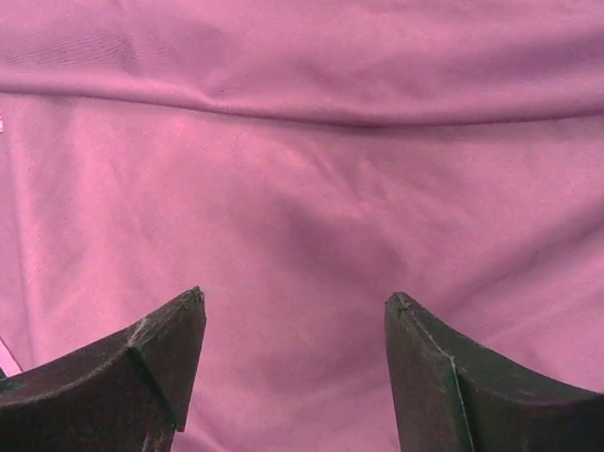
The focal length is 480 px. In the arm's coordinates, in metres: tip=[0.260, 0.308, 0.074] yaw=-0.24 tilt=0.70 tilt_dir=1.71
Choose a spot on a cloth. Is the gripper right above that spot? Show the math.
Cloth: at (306, 143)
Where the gripper would land: (337, 255)
Gap right in the image ≈ -0.012 m
Gap up in the image ≈ 0.046 m
Image right, in the arm's axes = (cos(yaw), sin(yaw)) = (cos(-0.24), sin(-0.24)) = (0.971, -0.238)
Image up, in the arm's axes = (-sin(yaw), cos(yaw)) = (0.238, 0.971)
Move = gap right × image right + gap up × image up = -0.012 × (0.971, -0.238) + 0.046 × (0.238, 0.971) = (-0.001, 0.048) m
New position = tip + move = (0.260, 0.308) + (-0.001, 0.048) = (0.259, 0.356) m
Length of the move = √((-0.001)² + 0.048²) = 0.048 m
Lined up (within 0.02 m)? 0.048 ≥ 0.02, so no
